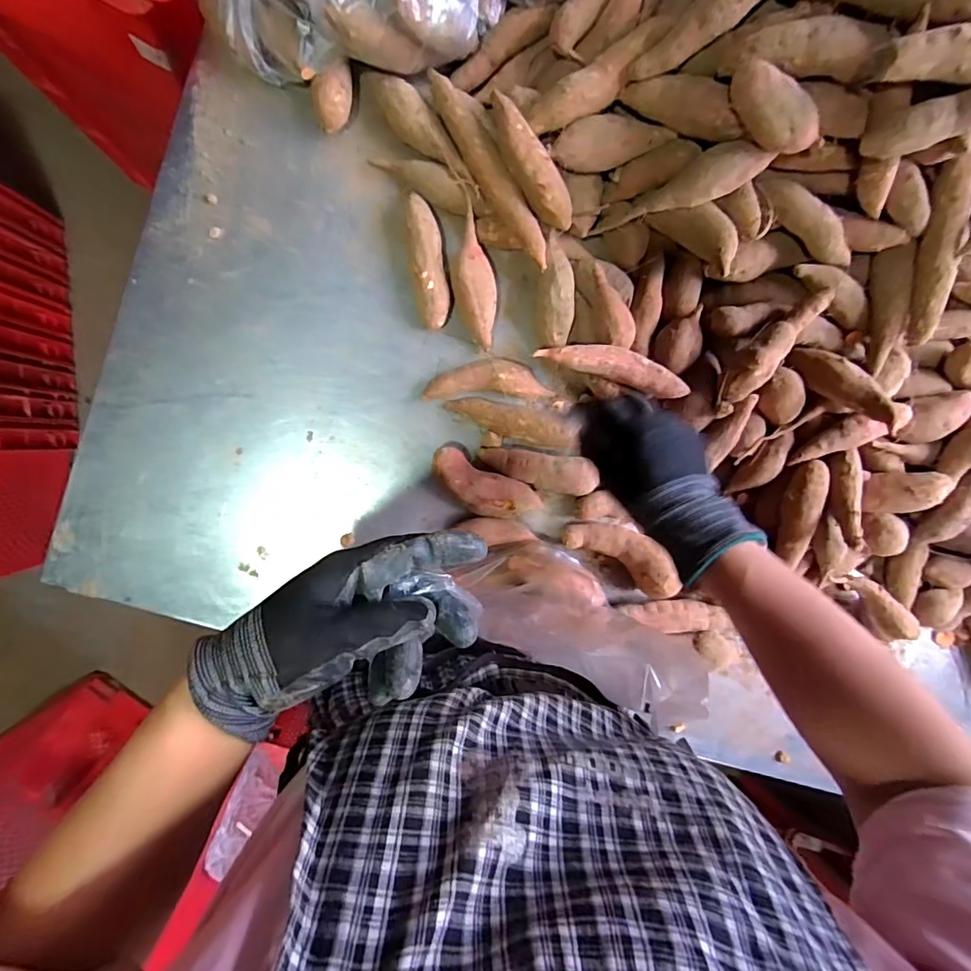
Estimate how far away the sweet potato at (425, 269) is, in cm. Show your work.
Endpoints: (416, 193), (437, 330)
True span ~ 13.0 cm
Apparent span = sqrt((437 - 416)**2 + (330 - 193)**2) = 139 px
Focal length ~ 500 px
Distance = focal length * true span / apparent span = 500 * 13.0 / 139 = 46.8 cm
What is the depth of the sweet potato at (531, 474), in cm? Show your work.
Endpoints: (480, 462), (599, 480)
True span ~ 12.0 cm
Apparent span = sqrt((599 - 480)**2 + (480 - 462)**2) = 120 px
Distance = focal length * true span / apparent span = 500 * 12.0 / 120 = 50.0 cm
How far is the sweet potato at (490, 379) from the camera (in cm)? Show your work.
Endpoints: (422, 392), (555, 393)
True span ~ 13.0 cm
Apparent span = sqrt((555 - 422)**2 + (393 - 392)**2) = 133 px
Distance = focal length * true span / apparent span = 500 * 13.0 / 133 = 48.9 cm
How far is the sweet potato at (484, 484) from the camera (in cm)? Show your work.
Endpoints: (434, 453), (536, 510)
True span ~ 11.6 cm
Apparent span = sqrt((536 - 434)**2 + (510 - 453)**2) = 117 px
Distance = focal length * true span / apparent span = 500 * 11.6 / 117 = 49.6 cm
